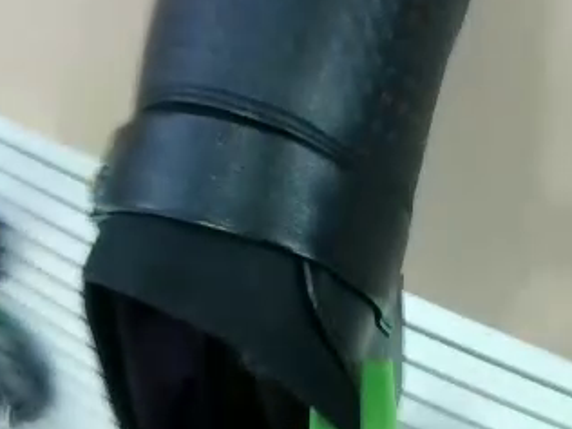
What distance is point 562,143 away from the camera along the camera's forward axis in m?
0.24

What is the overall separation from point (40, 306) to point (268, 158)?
602 millimetres

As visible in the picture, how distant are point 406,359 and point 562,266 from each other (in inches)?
9.18

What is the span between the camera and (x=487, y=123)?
0.25m

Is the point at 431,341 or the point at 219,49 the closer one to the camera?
the point at 219,49

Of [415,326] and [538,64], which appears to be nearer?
[538,64]

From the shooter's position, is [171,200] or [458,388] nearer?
[171,200]

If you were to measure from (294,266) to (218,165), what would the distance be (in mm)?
21

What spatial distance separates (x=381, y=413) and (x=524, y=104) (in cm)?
16.3

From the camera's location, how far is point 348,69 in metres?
0.12

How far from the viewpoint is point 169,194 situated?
0.362 ft

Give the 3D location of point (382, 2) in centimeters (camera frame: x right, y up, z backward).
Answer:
(1.8, 4.1, -12.1)

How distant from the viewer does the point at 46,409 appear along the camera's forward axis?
705 millimetres

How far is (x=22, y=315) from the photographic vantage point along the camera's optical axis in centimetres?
66.8

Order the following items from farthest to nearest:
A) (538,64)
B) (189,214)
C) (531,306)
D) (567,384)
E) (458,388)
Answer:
(458,388), (567,384), (531,306), (538,64), (189,214)

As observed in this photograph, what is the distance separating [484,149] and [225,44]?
0.17m

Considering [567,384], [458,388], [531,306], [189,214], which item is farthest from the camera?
[458,388]

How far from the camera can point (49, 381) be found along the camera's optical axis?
68.5 centimetres

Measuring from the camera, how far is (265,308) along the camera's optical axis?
4.31 inches

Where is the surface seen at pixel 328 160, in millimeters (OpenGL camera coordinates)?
(7, 9, -114)

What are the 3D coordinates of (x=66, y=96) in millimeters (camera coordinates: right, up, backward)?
(-120, 63, -339)

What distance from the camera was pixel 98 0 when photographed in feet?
1.01
